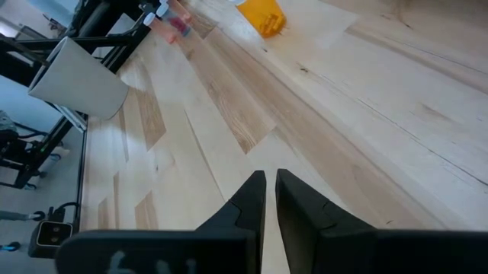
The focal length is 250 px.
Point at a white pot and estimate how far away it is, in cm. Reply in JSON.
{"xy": [77, 84], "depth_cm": 45.1}
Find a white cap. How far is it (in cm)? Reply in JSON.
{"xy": [149, 17], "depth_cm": 46.6}
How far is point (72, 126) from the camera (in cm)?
70.7
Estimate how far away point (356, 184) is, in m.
0.175
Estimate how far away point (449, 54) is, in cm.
17.3
